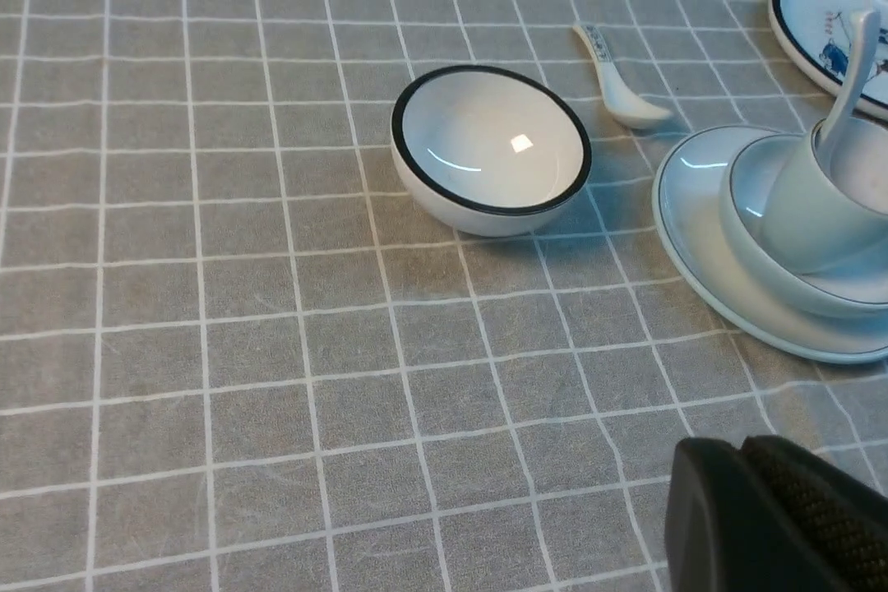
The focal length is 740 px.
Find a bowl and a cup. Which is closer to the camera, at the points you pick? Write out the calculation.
Bowl: at (491, 149), depth ~ 44.7 cm
Cup: at (841, 204), depth ~ 39.2 cm
Depths: 39.2 < 44.7
Closer to the camera: cup
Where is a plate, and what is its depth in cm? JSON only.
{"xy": [859, 339], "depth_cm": 43.0}
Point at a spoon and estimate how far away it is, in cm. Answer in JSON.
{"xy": [633, 112], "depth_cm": 50.9}
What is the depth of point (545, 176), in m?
0.432
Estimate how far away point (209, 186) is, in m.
0.425
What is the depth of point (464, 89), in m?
0.440
